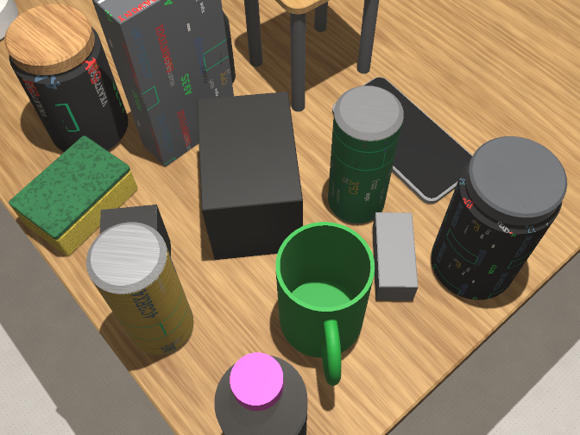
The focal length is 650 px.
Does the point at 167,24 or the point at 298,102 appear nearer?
the point at 167,24

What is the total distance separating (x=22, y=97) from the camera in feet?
2.212

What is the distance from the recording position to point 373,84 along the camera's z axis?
66.7cm

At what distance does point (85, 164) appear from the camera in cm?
58.6

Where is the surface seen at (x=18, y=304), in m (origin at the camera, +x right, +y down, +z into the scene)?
(-0.581, 0.186, 1.417)

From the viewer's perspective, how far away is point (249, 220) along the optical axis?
0.524 metres

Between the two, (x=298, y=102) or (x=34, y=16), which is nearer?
(x=34, y=16)

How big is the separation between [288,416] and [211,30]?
12.64 inches

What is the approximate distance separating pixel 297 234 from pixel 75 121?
0.243 meters

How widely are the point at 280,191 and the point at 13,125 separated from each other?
12.30 inches

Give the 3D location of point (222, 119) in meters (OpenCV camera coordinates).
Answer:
(-0.056, -0.082, 0.546)

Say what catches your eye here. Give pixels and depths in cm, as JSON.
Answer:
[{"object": "jar", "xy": [497, 216], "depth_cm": 44.1}, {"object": "box", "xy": [394, 256], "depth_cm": 54.4}, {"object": "mug", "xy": [324, 280], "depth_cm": 56.3}]

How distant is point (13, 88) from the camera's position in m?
0.680

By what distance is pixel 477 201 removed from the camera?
448 mm

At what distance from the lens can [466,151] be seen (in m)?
0.624

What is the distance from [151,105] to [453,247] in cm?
27.5

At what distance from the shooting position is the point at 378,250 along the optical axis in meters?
0.547

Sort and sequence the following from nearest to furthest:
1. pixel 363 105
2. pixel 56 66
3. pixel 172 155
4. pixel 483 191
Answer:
pixel 483 191, pixel 363 105, pixel 56 66, pixel 172 155
